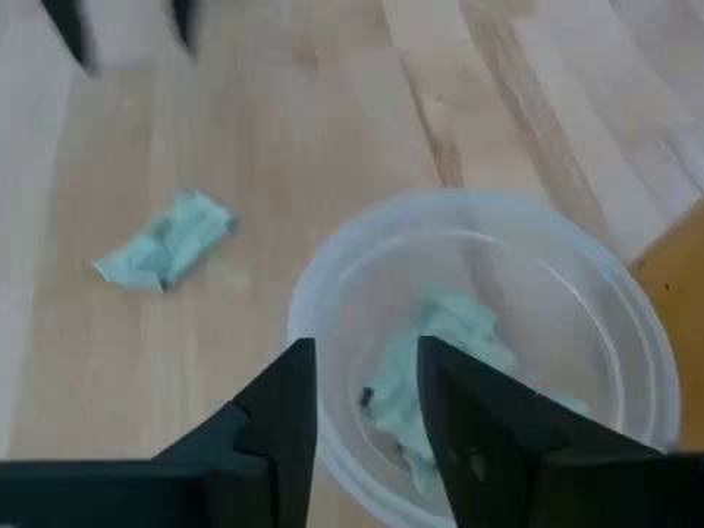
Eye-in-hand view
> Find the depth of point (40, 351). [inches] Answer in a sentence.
The scene depth at point (40, 351) is 7 inches.
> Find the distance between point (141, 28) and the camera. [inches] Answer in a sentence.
From the viewpoint of this photo, point (141, 28) is 11 inches away.
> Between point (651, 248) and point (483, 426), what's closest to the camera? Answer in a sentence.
Weighing point (651, 248) against point (483, 426) for camera distance, the nearer is point (483, 426).
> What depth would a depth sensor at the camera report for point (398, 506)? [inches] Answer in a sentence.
Along the camera's viewing axis, point (398, 506) is 4 inches out.
